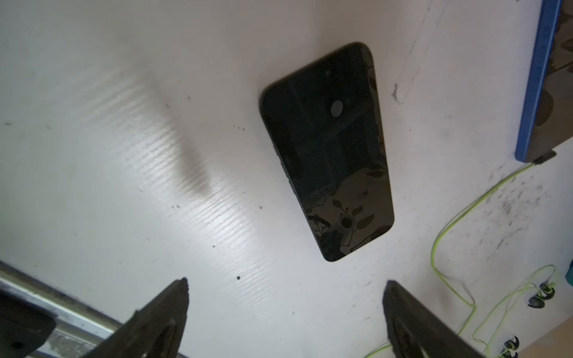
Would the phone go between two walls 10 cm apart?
Yep.
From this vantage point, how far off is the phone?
12.1 cm.
